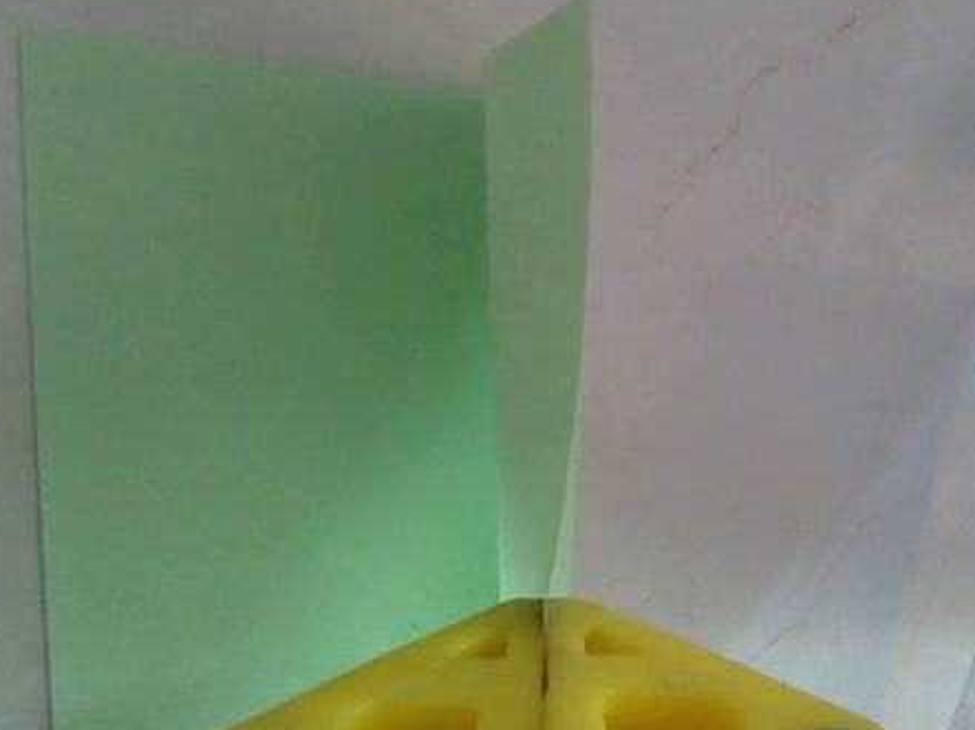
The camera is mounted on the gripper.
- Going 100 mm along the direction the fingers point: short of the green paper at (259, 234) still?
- No.
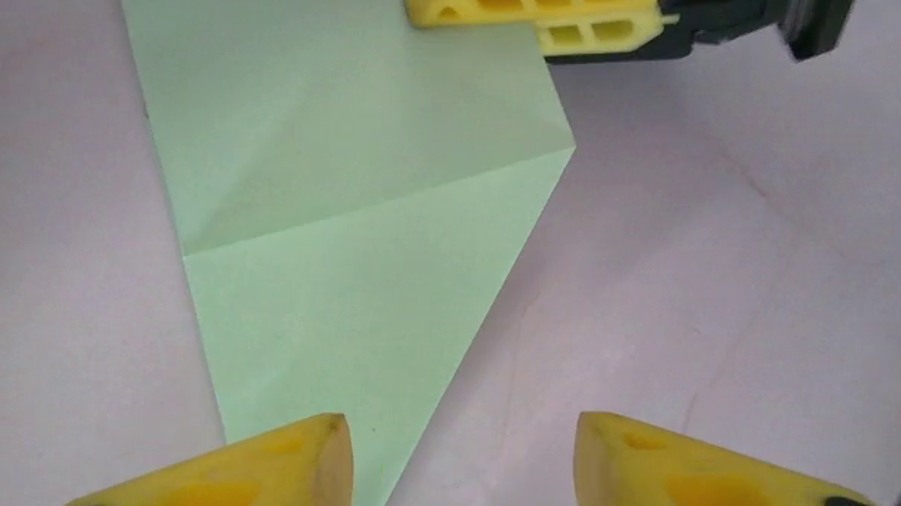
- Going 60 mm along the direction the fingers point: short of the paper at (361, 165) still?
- Yes.
